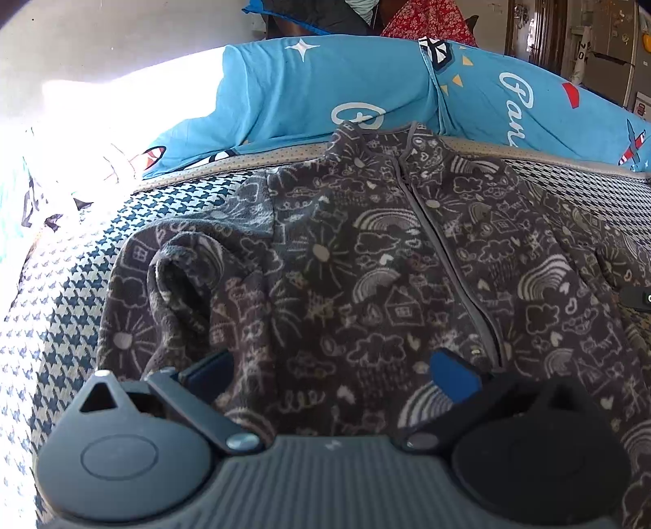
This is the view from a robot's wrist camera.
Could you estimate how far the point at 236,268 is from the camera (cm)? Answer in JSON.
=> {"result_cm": 20.8}
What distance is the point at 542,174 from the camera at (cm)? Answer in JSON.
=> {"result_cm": 37.3}
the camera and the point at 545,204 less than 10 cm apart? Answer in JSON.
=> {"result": false}
